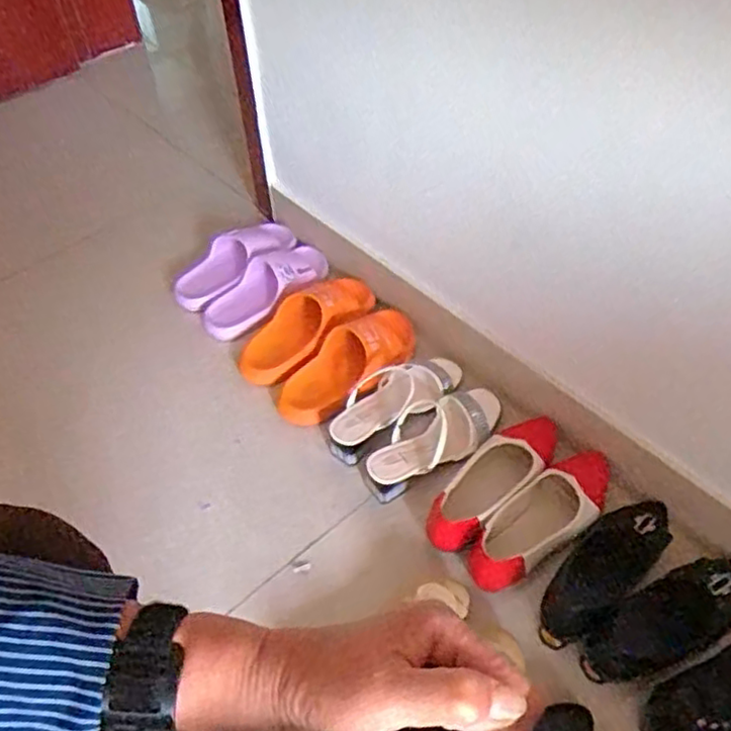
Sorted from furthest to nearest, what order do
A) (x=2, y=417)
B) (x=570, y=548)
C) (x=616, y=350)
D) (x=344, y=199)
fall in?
1. (x=2, y=417)
2. (x=344, y=199)
3. (x=616, y=350)
4. (x=570, y=548)

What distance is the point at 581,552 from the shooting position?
85.3 centimetres

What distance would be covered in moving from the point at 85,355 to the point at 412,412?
0.730 m

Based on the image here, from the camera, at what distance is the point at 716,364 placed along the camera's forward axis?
1.023 meters

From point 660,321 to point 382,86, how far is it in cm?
53.9

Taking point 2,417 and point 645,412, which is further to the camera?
point 2,417

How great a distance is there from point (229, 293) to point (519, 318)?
1.558 feet

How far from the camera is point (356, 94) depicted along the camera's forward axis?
1.067m

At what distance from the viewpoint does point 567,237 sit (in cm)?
103.8

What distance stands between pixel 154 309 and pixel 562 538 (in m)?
0.776

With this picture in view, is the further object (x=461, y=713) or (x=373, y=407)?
(x=373, y=407)

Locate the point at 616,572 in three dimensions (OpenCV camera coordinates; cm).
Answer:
(29.9, 24.7, 83.7)

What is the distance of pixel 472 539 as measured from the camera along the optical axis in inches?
33.40

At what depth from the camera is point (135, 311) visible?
4.062 ft

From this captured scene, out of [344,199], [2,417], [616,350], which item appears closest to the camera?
[616,350]

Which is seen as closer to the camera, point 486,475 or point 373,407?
point 486,475

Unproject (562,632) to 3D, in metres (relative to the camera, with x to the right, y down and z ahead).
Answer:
(0.228, 0.309, 0.811)

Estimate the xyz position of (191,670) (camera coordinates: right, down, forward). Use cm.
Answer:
(-7.7, 13.5, 30.6)

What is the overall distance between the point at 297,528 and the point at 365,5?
2.331 feet

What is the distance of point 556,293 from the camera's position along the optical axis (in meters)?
1.082

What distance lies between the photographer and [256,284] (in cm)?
114.5

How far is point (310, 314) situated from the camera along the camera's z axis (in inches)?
42.91

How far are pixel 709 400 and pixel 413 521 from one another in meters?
0.484
